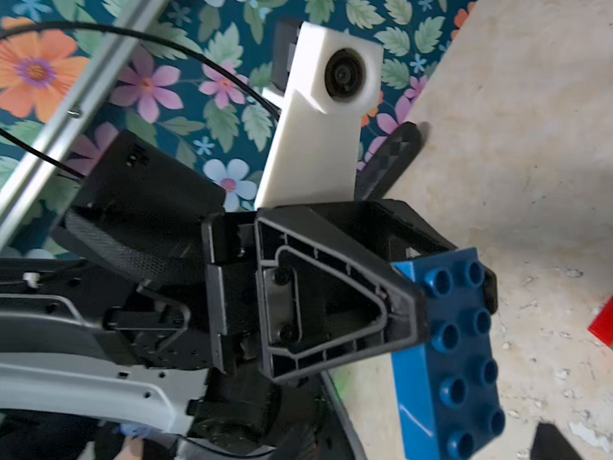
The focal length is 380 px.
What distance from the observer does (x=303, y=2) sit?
0.649 meters

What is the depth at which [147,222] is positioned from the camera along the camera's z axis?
0.691 feet

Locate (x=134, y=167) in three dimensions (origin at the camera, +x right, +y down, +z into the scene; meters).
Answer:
(-0.076, -0.027, 0.206)

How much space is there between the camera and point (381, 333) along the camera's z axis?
11.4 cm

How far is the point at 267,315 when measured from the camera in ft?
0.484

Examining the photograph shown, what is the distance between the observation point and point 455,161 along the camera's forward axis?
0.476m

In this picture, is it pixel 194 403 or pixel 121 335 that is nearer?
pixel 121 335

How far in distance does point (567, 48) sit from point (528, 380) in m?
0.363

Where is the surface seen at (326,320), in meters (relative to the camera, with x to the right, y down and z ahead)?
(0.009, 0.033, 0.149)

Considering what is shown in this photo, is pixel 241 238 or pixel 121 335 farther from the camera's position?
pixel 121 335

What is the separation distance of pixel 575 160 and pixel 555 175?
0.072ft

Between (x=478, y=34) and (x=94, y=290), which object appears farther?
(x=478, y=34)

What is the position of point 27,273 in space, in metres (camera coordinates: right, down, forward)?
(-0.164, 0.025, 0.290)

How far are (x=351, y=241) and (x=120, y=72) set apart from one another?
0.579m

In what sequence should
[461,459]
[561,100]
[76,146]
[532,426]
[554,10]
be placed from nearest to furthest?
[461,459]
[532,426]
[561,100]
[554,10]
[76,146]

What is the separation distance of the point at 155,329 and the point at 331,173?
157 mm

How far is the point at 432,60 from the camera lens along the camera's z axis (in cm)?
71.4

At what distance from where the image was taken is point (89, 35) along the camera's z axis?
2.002ft

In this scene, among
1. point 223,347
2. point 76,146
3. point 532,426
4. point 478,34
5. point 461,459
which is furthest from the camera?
point 76,146

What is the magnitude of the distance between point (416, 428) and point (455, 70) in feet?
1.983

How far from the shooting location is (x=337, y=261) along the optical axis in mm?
129

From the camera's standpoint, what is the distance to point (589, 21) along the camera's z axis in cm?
37.2

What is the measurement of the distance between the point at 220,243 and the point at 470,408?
0.347 ft
